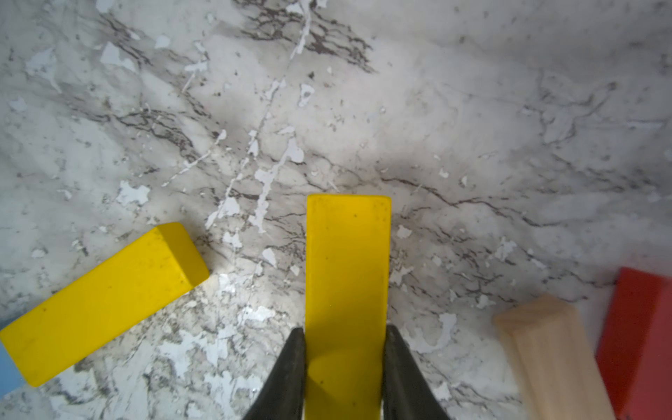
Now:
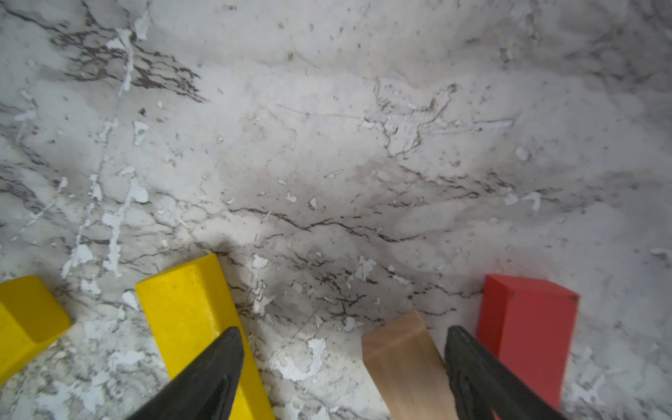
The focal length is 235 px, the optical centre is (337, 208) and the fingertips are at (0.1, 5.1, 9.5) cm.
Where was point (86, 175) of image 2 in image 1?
[246, 131]
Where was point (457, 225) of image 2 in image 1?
[599, 216]
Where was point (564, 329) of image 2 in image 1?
out of view
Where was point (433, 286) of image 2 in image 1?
[568, 272]
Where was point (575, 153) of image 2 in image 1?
out of view
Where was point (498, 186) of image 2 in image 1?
[643, 183]
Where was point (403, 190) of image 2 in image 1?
[552, 178]
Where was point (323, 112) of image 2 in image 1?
[485, 95]
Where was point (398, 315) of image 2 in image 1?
[531, 297]
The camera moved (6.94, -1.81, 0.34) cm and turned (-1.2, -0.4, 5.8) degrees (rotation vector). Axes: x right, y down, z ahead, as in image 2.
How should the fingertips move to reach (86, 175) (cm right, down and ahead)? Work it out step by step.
In image 1: (246, 131)
Lens distortion: small
Corrected for the turn = (246, 131) rotated by (1.2, 0.4, -5.8) degrees = (240, 135)
Shift in x = 240 - 86 = 154 px
Pixels from centre = 240 - 337 = -97 px
Depth = (focal length × move right - pixels from centre × move ahead) / shift = (235 × 6.94 - (-97) × 0.34) / 154 = (1630.9 - (-32.98)) / 154 = 1663.88 / 154 = 10.8 cm
Right of the camera = (x - centre x) × depth / focal length = (86 - 337) × 10.8 / 235 = -11.5 cm
Down from the camera = (y - centre y) × depth / focal length = (175 - 208) × 10.8 / 235 = -1.5 cm
From the fingertips = (right, down, depth) - fingertips = (-11.5, -1.5, 10.8) - (0.1, 5.1, 9.5) = (-11.6, -6.6, 1.3) cm
Between the fingers? no
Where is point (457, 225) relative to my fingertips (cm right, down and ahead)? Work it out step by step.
In image 1: (599, 216)
Lens distortion: small
Corrected for the turn = (599, 216) rotated by (1.2, 0.4, -5.8) degrees = (602, 184)
Shift in x = 602 - 457 = 145 px
Pixels from centre = 602 - 337 = 265 px
Depth = (focal length × move right - pixels from centre × move ahead) / shift = (235 × 6.94 - 265 × 0.34) / 145 = (1630.9 - 90.1) / 145 = 1540.8 / 145 = 10.6 cm
Right of the camera = (x - centre x) × depth / focal length = (457 - 337) × 10.6 / 235 = 5.4 cm
Down from the camera = (y - centre y) × depth / focal length = (225 - 208) × 10.6 / 235 = 0.8 cm
From the fingertips = (right, down, depth) - fingertips = (5.4, 0.8, 10.6) - (0.1, 5.1, 9.5) = (5.3, -4.3, 1.1) cm
Between the fingers? no
